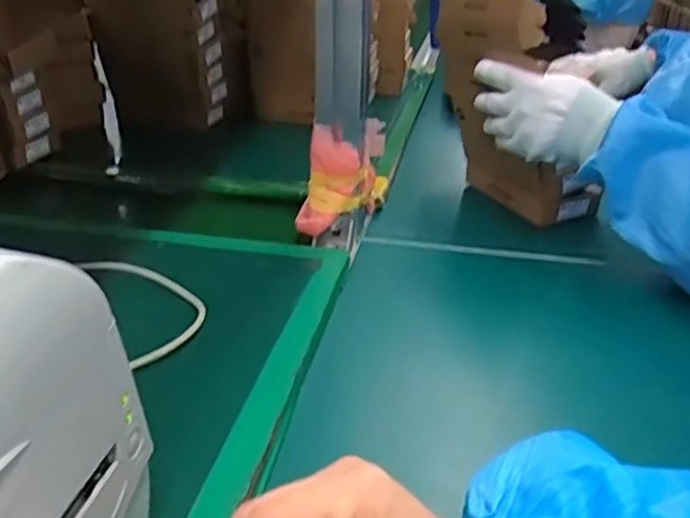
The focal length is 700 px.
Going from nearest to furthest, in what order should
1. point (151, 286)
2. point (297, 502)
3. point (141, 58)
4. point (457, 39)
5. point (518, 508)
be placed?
point (297, 502) < point (518, 508) < point (151, 286) < point (457, 39) < point (141, 58)

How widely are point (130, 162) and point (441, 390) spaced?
478 millimetres

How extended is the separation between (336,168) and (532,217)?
0.765 ft

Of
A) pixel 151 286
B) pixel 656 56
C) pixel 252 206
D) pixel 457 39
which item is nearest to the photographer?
pixel 151 286

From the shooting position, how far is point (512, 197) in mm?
724

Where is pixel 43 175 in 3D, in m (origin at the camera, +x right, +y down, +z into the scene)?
(-0.331, -0.092, 0.764)

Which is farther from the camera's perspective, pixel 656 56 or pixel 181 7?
pixel 656 56

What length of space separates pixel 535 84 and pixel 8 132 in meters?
0.52

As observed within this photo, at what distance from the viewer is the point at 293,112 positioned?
0.90 meters

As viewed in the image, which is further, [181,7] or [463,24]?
[181,7]

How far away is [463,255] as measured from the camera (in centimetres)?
65.5

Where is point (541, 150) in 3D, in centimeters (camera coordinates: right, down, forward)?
(17.0, -9.4, 60.2)

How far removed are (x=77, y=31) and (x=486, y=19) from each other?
47.4cm

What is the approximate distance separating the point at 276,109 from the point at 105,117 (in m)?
0.21

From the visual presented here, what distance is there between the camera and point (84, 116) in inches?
32.70

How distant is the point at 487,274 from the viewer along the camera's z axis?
25.95 inches

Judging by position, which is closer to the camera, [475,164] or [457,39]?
[457,39]

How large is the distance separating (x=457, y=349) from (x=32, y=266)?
0.53 meters

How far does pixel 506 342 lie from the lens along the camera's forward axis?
694 mm

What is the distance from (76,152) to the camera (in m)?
0.83

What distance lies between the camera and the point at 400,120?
0.98 meters

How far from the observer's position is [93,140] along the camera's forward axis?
0.85m

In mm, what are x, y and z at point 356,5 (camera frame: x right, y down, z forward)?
(9, -201, 552)
